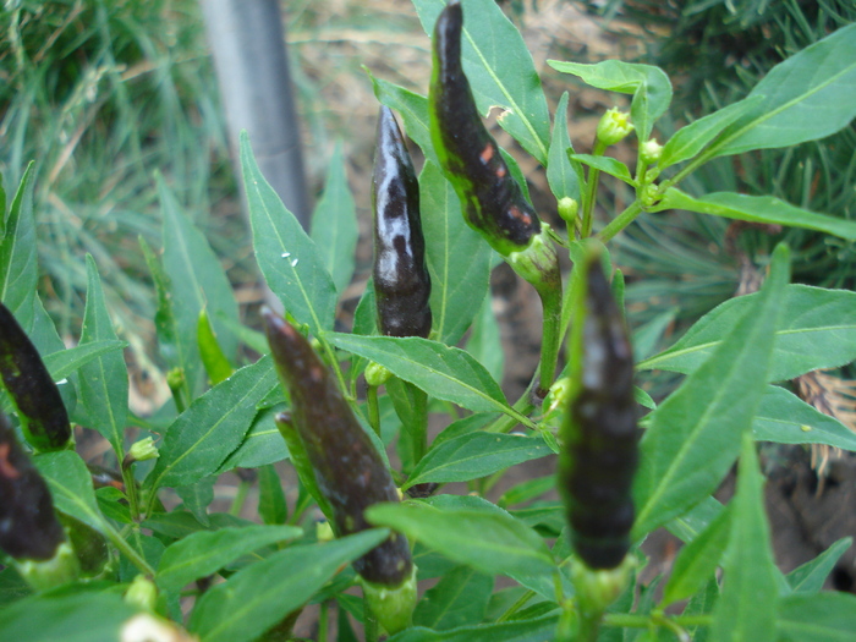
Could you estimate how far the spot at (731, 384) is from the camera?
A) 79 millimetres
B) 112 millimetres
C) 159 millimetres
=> C)
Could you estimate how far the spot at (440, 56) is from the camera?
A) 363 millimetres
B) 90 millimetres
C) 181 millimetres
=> C)
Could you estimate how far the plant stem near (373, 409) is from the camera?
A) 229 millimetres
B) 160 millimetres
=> A)
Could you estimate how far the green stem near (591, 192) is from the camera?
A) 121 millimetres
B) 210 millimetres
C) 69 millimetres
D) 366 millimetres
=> B)
